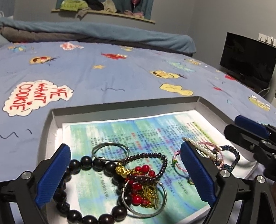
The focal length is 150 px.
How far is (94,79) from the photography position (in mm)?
379

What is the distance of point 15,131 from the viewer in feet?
0.521

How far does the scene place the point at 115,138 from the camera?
205 mm

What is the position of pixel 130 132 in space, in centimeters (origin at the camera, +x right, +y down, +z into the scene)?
(-1.2, 3.2, 22.0)

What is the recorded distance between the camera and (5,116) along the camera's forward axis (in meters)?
0.173

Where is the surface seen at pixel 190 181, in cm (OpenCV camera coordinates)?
(6.5, 8.5, 15.6)

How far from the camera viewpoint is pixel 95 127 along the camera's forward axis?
0.705 feet

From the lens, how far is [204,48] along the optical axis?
1.931 meters

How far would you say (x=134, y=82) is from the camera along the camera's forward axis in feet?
1.322

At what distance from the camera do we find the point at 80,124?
21.2 cm

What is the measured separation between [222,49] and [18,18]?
2.977m

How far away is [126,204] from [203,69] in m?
0.850

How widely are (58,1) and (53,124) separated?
2.211 m

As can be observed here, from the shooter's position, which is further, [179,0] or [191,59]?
[179,0]

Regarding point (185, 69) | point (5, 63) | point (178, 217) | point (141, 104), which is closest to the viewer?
point (178, 217)

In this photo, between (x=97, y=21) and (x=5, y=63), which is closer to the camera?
(x=5, y=63)

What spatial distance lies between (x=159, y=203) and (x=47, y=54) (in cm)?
66.4
